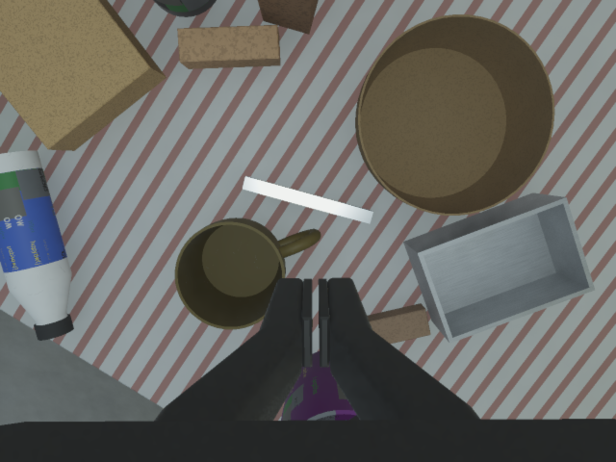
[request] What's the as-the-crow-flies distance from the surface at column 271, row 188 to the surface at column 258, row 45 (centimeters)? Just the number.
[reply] 11.9
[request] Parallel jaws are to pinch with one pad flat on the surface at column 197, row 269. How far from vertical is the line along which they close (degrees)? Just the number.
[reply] 81
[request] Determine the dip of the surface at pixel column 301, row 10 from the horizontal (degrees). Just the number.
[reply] 90
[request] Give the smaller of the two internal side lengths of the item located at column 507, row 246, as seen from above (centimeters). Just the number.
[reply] 7.4
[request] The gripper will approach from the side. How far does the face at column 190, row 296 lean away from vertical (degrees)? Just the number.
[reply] 1
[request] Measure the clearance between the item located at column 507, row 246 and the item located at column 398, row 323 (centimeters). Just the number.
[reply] 0.4
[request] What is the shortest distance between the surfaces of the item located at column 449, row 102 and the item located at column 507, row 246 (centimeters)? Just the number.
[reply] 1.7
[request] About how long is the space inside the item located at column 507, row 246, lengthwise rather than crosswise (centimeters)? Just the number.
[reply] 11.9
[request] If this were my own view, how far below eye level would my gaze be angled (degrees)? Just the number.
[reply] 82
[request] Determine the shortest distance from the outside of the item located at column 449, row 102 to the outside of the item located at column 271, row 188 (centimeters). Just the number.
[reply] 2.4
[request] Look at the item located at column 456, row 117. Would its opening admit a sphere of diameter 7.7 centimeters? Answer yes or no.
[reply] yes
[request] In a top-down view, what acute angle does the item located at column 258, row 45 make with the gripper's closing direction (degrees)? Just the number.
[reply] 1
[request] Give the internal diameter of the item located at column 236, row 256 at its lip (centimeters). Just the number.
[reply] 8.2
